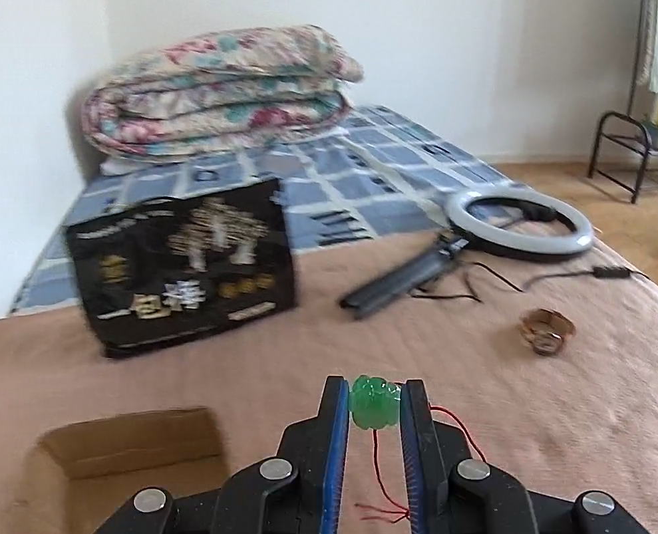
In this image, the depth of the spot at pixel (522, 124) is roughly 174.6 centimetres.
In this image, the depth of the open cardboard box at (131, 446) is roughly 27.4 centimetres.
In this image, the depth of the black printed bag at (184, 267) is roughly 39.6 centimetres.
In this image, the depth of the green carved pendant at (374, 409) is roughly 13.3 centimetres.
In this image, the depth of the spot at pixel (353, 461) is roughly 29.8 centimetres.
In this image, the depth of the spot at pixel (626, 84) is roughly 171.5 centimetres.
